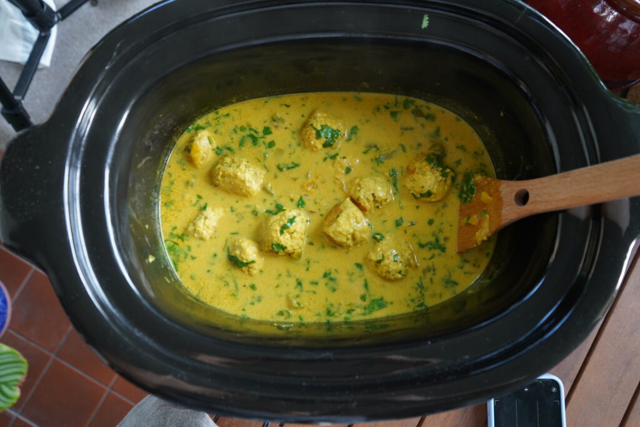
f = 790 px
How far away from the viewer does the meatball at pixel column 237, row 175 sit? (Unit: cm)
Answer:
approx. 65.1cm
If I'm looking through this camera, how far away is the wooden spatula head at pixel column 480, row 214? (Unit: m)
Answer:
approx. 0.628m
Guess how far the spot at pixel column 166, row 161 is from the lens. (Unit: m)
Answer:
approx. 0.667m
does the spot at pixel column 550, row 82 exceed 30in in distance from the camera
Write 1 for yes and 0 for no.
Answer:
0
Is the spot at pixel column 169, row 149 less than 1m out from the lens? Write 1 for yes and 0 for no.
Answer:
1
